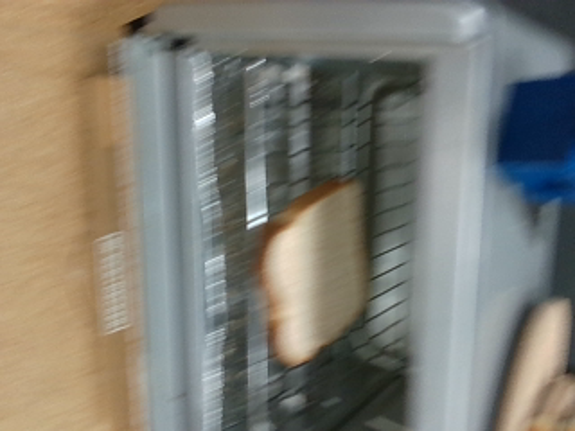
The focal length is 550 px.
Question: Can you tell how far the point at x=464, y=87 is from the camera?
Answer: Around 9.8 in

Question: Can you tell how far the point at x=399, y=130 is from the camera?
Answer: Around 19.0 in

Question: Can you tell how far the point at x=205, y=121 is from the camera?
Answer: Around 12.9 in

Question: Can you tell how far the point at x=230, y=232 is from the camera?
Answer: Around 14.9 in

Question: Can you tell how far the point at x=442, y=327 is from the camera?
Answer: Around 10.9 in

